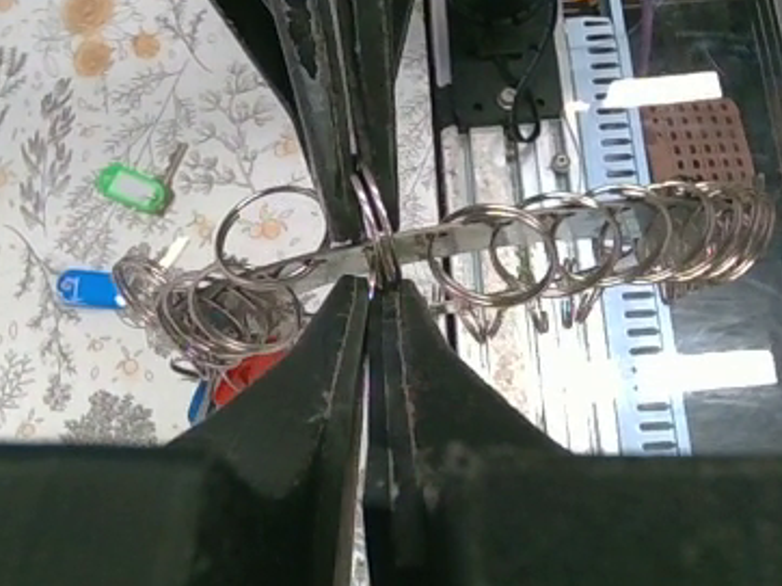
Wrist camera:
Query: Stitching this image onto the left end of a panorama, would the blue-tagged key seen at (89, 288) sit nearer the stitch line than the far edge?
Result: no
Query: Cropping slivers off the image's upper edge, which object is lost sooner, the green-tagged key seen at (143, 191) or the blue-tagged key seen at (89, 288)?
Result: the green-tagged key
